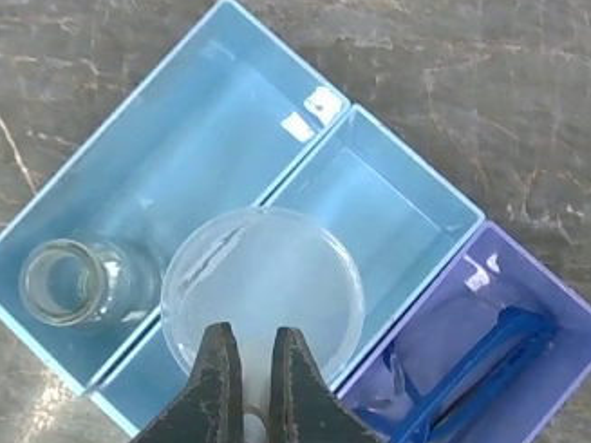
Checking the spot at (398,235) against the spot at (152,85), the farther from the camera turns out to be the spot at (398,235).
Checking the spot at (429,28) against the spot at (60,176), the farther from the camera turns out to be the spot at (429,28).
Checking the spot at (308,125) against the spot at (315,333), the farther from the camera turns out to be the spot at (308,125).
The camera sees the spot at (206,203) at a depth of 0.368 m.
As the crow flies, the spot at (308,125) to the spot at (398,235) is 0.074 m.
